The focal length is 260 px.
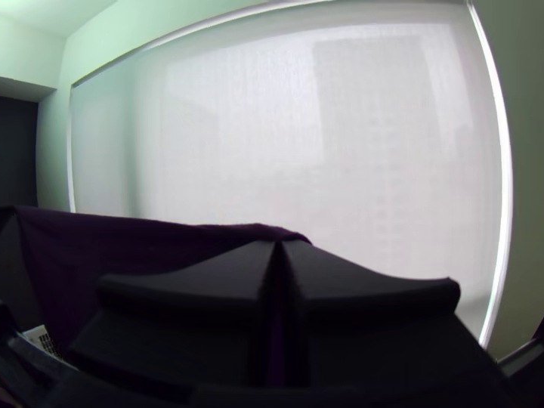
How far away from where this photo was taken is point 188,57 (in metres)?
0.782

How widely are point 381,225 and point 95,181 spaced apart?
46.52 inches

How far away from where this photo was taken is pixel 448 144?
621mm

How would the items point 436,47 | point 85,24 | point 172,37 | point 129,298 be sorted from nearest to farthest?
1. point 129,298
2. point 436,47
3. point 172,37
4. point 85,24

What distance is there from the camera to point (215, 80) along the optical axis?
2.529 ft

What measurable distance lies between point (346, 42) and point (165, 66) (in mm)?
649

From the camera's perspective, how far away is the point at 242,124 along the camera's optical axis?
2.537ft

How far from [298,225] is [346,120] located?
0.341 meters

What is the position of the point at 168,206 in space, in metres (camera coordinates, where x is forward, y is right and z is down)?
(0.899, -0.379, 0.016)

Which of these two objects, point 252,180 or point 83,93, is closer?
point 252,180

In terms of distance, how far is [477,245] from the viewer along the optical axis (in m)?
0.642

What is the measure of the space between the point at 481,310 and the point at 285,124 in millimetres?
978

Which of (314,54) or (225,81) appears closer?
(314,54)

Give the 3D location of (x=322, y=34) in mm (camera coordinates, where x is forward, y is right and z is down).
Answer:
(657, 152, -512)

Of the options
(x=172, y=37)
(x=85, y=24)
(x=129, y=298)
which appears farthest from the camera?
(x=85, y=24)

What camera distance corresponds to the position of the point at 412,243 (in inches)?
27.56

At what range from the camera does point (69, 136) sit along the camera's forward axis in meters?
1.021

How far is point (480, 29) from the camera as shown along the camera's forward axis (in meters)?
0.494

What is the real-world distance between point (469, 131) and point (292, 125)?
55.7 centimetres

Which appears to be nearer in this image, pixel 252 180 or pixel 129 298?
pixel 129 298

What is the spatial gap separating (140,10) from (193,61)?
0.466 meters

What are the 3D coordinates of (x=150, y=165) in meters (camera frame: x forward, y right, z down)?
(0.892, -0.456, -0.133)

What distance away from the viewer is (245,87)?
750 millimetres
